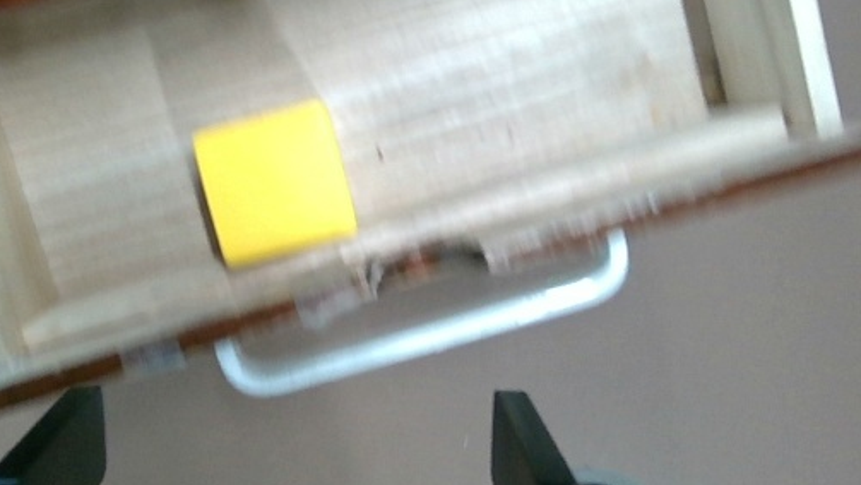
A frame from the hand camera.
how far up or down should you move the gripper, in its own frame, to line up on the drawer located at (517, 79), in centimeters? Shift 8.2 centimeters up.
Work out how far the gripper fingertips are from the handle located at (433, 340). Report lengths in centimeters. My estimate: 11.6 centimeters.
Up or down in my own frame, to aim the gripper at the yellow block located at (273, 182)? The gripper should go up.
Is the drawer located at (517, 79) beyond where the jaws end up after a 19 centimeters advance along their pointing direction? Nope.
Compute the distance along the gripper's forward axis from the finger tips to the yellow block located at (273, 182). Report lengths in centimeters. Approximately 9.1 centimeters.
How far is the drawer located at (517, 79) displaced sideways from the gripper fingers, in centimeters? My estimate is 8.4 centimeters to the right.
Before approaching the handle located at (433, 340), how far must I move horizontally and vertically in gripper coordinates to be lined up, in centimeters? Shift 4.7 centimeters to the right and 2.3 centimeters down.
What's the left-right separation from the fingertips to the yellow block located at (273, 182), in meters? Estimate: 0.017 meters to the left.
